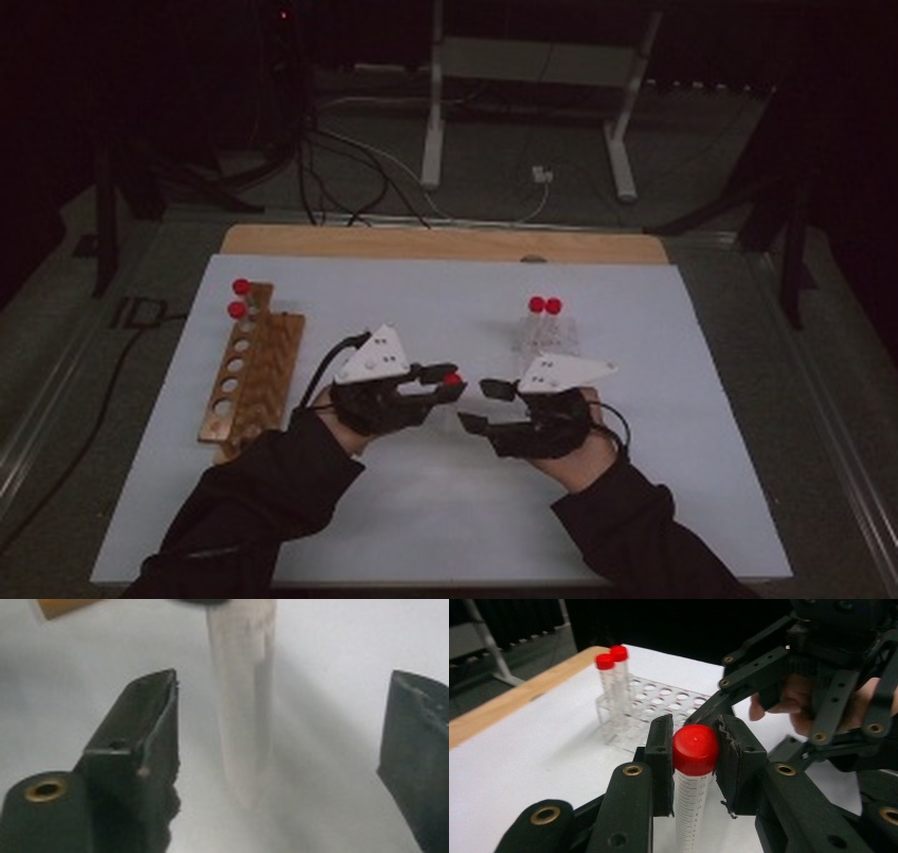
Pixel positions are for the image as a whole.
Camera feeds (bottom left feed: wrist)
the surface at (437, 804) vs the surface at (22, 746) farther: the surface at (22, 746)
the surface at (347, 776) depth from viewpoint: 0.24 meters
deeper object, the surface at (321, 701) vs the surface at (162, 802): the surface at (321, 701)
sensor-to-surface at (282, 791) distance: 0.24 meters
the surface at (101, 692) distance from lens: 0.29 meters
